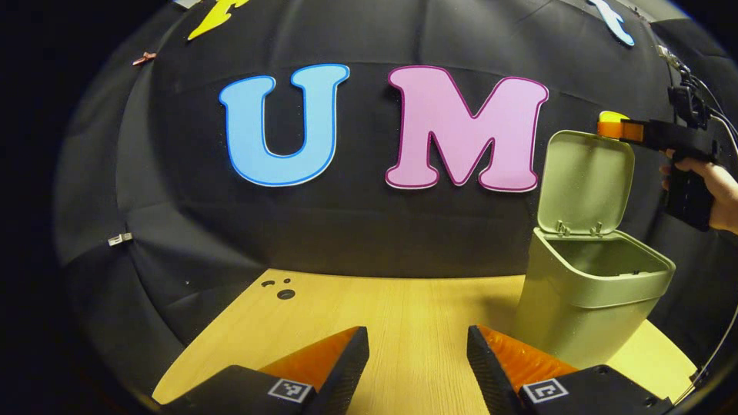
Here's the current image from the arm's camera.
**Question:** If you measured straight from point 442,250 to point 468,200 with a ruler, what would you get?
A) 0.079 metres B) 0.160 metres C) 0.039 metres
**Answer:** B

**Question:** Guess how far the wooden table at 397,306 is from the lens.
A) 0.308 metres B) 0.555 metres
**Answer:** B

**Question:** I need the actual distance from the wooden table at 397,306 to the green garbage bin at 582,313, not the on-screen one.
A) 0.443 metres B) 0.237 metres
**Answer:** A

